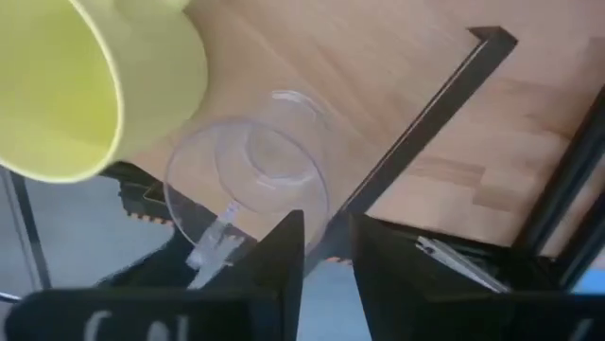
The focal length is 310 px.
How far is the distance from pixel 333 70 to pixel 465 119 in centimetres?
20.9

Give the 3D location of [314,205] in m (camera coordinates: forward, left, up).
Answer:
(0.224, -0.010, -0.025)

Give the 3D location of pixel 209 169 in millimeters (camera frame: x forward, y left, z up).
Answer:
(227, 67, 1)

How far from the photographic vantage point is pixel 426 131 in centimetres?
16.0

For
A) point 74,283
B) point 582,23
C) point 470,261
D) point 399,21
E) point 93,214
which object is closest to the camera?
point 399,21

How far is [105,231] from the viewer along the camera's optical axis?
1531 millimetres

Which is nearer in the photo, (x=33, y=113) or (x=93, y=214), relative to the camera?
(x=33, y=113)

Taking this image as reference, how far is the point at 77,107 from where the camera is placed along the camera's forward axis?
165 mm

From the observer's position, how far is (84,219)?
1522mm

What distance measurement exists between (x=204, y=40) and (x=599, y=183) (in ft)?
1.32

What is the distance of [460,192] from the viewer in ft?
1.18

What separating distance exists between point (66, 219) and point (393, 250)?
1907 millimetres

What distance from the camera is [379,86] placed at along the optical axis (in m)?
0.19

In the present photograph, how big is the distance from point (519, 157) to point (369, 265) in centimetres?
33.1

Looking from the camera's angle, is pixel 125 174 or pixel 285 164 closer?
pixel 285 164

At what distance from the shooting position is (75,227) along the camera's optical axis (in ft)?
5.10

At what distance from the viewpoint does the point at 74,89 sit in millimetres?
167

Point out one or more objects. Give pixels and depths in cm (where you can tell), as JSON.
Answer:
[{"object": "yellow-green mug", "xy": [77, 85], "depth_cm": 16.9}, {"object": "clear glass tumbler", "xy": [248, 175]}]
